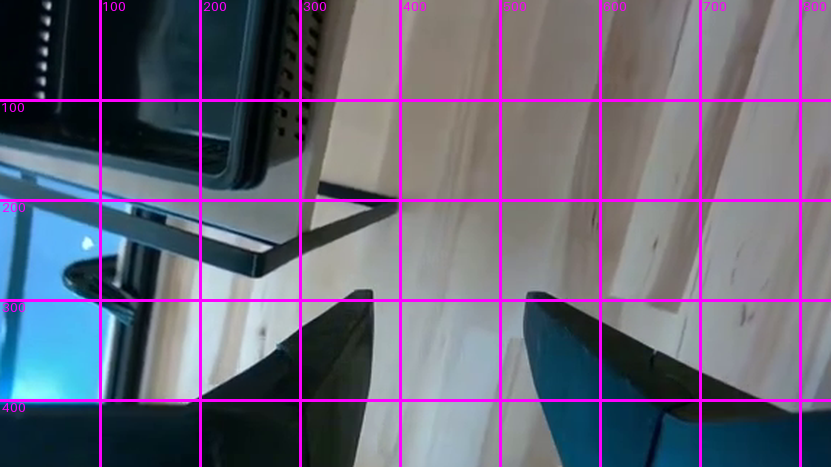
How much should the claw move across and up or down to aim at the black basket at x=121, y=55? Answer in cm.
left 15.0; up 5.9
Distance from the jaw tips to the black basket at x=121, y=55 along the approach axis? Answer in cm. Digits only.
13.9
